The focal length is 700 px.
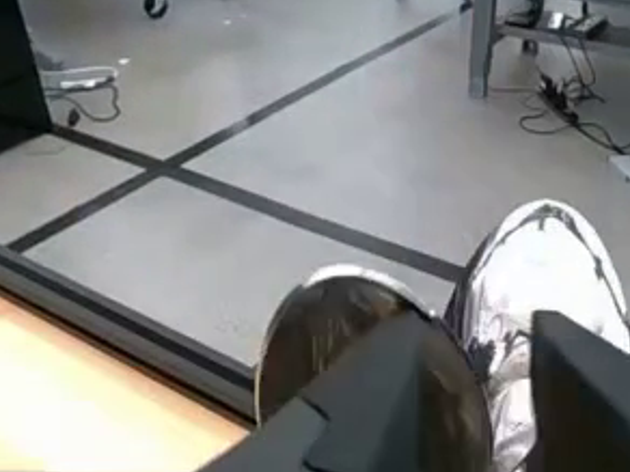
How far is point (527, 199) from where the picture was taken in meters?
2.06

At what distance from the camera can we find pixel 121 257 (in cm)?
192.1

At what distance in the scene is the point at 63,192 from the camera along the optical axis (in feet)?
7.25

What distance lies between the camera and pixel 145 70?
2995mm

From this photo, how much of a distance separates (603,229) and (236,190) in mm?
1099

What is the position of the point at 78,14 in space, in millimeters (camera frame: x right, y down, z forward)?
(-1167, -1117, 3622)

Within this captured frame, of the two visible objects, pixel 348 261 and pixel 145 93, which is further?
pixel 145 93

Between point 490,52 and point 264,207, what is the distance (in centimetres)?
112.8

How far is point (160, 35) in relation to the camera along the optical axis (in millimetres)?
3332

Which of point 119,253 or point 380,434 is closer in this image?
point 380,434

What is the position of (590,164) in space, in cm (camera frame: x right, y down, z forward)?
(91.9, -23.7, 221.9)

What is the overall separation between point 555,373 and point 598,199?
2.14m

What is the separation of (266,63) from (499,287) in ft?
9.82

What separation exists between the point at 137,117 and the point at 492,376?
8.645ft

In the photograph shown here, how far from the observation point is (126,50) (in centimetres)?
318.8

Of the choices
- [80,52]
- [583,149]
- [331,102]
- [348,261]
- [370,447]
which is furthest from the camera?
[80,52]

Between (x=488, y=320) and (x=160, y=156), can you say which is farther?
(x=160, y=156)

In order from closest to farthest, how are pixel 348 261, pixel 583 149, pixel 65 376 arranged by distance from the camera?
pixel 65 376
pixel 348 261
pixel 583 149

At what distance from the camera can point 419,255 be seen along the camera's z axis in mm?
1849

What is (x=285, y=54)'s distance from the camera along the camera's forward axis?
121.52 inches

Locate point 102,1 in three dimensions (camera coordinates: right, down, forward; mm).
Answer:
(-1098, -1236, 3772)

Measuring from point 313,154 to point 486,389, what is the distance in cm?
224.0

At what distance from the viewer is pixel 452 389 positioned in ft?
0.38
